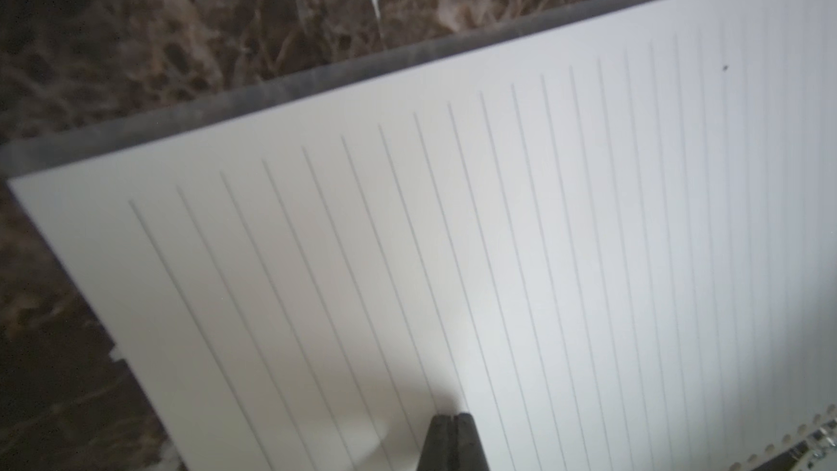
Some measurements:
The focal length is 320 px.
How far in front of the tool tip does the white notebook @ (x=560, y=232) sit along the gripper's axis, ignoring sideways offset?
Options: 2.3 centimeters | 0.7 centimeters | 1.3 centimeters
2.3 centimeters
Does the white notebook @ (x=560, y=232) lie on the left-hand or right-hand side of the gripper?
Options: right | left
right
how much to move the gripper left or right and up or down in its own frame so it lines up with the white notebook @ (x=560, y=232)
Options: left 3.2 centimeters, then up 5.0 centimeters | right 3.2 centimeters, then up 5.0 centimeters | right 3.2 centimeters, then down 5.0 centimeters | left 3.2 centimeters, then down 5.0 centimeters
right 3.2 centimeters, then up 5.0 centimeters
